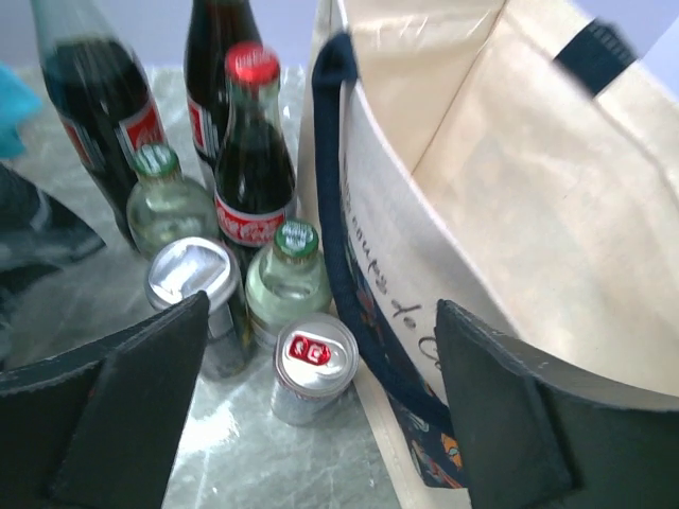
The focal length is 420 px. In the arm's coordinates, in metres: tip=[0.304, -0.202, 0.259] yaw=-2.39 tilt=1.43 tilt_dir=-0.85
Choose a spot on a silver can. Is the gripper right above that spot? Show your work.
Silver can: at (316, 350)
Going straight down, the gripper lands at: (292, 386)
Gap right in the image ≈ 0.013 m
Gap up in the image ≈ 0.022 m
Image right, in the arm's axes = (cos(yaw), sin(yaw)) = (cos(-2.39), sin(-2.39)) = (-0.731, -0.683)
Image up, in the arm's axes = (-sin(yaw), cos(yaw)) = (0.683, -0.731)
Move = gap right × image right + gap up × image up = 0.013 × (-0.731, -0.683) + 0.022 × (0.683, -0.731) = (0.006, -0.025) m
Goal = tip + move = (0.304, -0.202) + (0.006, -0.025) = (0.310, -0.227) m
Length of the move = √(0.006² + (-0.025)²) = 0.026 m
Lined up (within 0.02 m)? 0.026 ≥ 0.02, so no
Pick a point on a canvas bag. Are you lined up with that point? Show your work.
Canvas bag: at (501, 182)
Going straight down, the gripper lands at: (292, 386)
Gap right in the image ≈ 0.160 m
Gap up in the image ≈ 0.172 m
Image right, in the arm's axes = (cos(yaw), sin(yaw)) = (cos(-2.39), sin(-2.39)) = (-0.731, -0.683)
Image up, in the arm's axes = (-sin(yaw), cos(yaw)) = (0.683, -0.731)
Move = gap right × image right + gap up × image up = 0.160 × (-0.731, -0.683) + 0.172 × (0.683, -0.731) = (0.001, -0.235) m
Goal = tip + move = (0.304, -0.202) + (0.001, -0.235) = (0.305, -0.437) m
Length of the move = √(0.001² + (-0.235)²) = 0.235 m
Lined up (within 0.02 m)? 0.235 ≥ 0.02, so no
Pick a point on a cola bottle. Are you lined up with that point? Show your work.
Cola bottle: at (96, 79)
Going straight down, the gripper lands at: (292, 386)
Gap right in the image ≈ -0.135 m
Gap up in the image ≈ 0.155 m
Image right, in the arm's axes = (cos(yaw), sin(yaw)) = (cos(-2.39), sin(-2.39)) = (-0.731, -0.683)
Image up, in the arm's axes = (-sin(yaw), cos(yaw)) = (0.683, -0.731)
Move = gap right × image right + gap up × image up = -0.135 × (-0.731, -0.683) + 0.155 × (0.683, -0.731) = (0.205, -0.021) m
Goal = tip + move = (0.304, -0.202) + (0.205, -0.021) = (0.509, -0.223) m
Length of the move = √(0.205² + (-0.021)²) = 0.206 m
Lined up (within 0.02 m)? 0.206 ≥ 0.02, so no
